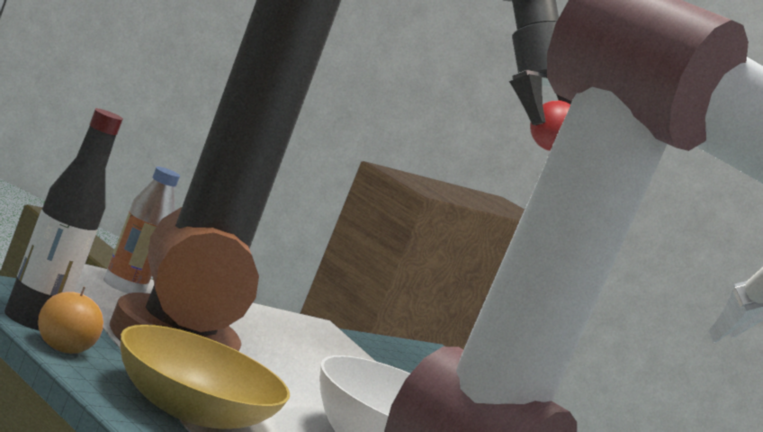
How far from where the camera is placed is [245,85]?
1.686m

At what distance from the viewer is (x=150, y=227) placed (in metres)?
1.895

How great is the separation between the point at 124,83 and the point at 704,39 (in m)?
4.146

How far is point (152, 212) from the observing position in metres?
1.892

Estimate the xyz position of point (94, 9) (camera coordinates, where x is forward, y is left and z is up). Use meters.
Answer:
(5.180, 0.912, 0.657)

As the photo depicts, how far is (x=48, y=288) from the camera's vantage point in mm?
1651

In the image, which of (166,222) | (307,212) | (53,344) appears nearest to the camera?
(53,344)

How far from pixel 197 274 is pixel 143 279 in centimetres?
23.4

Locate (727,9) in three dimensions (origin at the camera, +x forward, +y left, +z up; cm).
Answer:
(457.7, -97.2, 58.0)

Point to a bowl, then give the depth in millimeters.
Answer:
[202,373], 1669 millimeters

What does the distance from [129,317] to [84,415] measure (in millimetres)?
221

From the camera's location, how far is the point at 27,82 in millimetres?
5267

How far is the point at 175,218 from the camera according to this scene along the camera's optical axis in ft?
5.808

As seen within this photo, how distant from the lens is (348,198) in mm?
3825

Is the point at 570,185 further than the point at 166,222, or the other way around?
the point at 166,222

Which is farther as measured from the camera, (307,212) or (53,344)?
(307,212)

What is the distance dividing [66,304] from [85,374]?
7.3 centimetres

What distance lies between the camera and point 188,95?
200.59 inches
